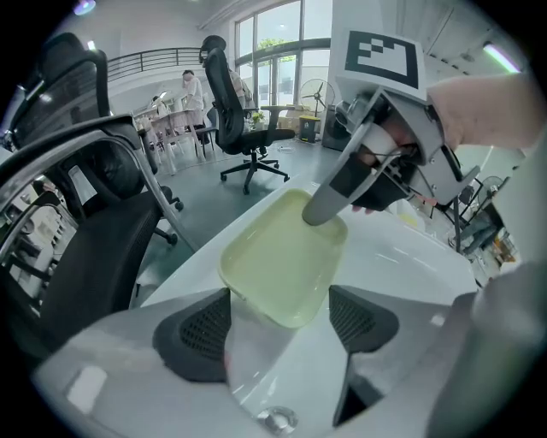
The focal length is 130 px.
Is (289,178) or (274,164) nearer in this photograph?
(289,178)

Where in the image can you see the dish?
(282, 262)

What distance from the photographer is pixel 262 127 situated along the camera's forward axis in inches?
32.15

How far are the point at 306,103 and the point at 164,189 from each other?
11.819ft

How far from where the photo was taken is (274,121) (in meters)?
0.723

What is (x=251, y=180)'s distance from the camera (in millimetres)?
1182

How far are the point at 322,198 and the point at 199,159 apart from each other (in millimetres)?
2223

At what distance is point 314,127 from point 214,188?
243.2 cm

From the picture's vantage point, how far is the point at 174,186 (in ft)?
3.773

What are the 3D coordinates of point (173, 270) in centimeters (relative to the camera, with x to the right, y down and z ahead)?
(-53.8, 25.3, 54.8)

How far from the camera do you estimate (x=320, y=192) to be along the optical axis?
10.6cm

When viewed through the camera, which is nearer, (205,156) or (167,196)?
(167,196)

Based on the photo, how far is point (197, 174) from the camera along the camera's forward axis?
1.319 metres

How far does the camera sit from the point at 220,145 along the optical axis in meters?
0.801

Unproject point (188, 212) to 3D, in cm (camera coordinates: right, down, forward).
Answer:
(-66.1, -7.5, 85.7)

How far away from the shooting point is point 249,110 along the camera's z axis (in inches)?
38.52

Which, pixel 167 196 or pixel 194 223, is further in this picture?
pixel 194 223

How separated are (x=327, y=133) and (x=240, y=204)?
230.0cm
